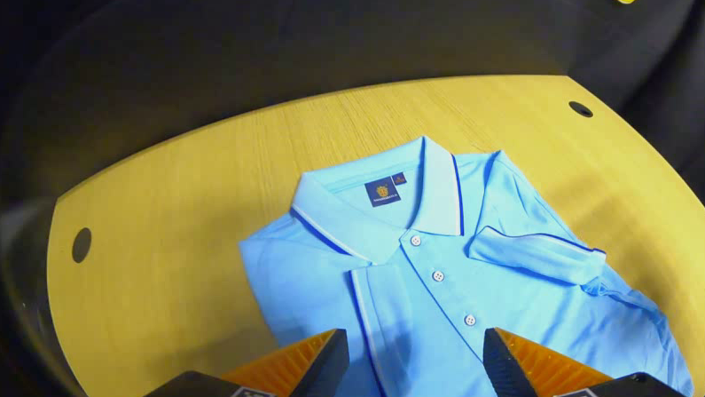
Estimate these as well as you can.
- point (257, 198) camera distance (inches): 11.2
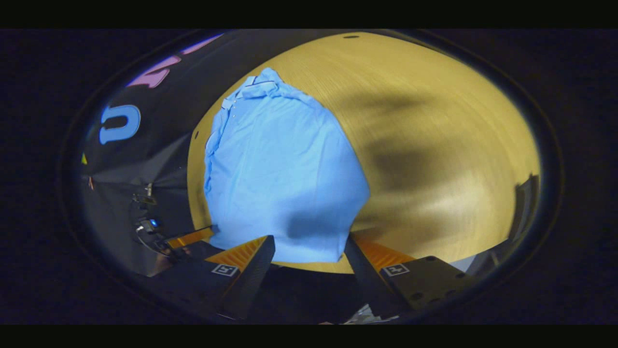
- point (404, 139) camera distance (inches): 5.2
